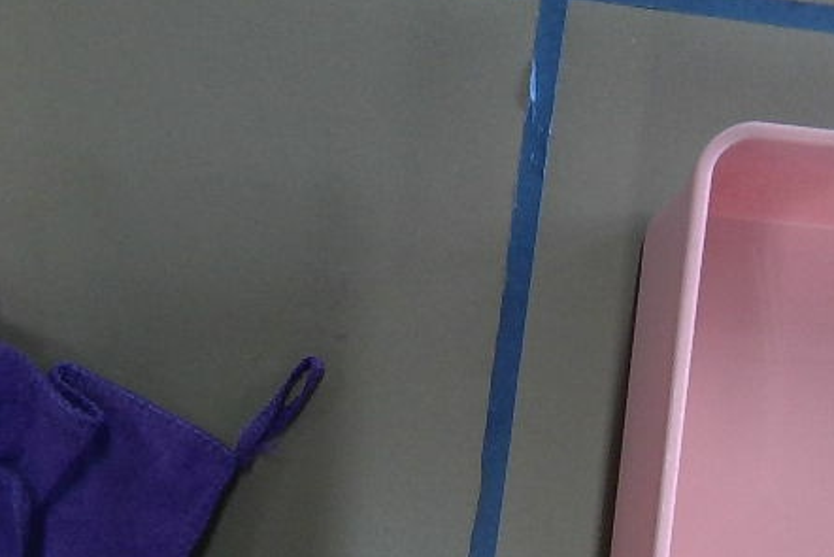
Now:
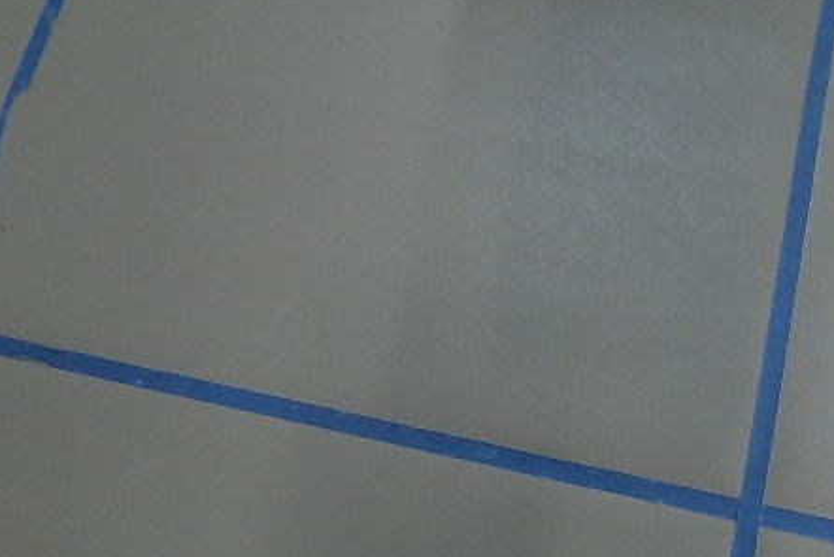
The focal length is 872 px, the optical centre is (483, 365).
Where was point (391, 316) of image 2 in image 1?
out of view
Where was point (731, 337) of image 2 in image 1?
out of view
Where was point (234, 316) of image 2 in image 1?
out of view
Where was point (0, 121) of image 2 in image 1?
out of view
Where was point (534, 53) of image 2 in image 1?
out of view
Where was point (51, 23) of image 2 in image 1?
out of view
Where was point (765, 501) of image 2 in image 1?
out of view
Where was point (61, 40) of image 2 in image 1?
out of view
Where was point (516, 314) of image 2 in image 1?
out of view
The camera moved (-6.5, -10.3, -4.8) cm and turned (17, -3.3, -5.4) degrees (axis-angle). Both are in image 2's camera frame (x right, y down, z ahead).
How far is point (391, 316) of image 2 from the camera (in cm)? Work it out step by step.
In image 1: out of view, so can't triangulate
Depth by eye ~ 41.8 cm
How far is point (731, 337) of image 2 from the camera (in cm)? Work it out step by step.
In image 1: out of view, so can't triangulate
Depth by eye ~ 41.0 cm
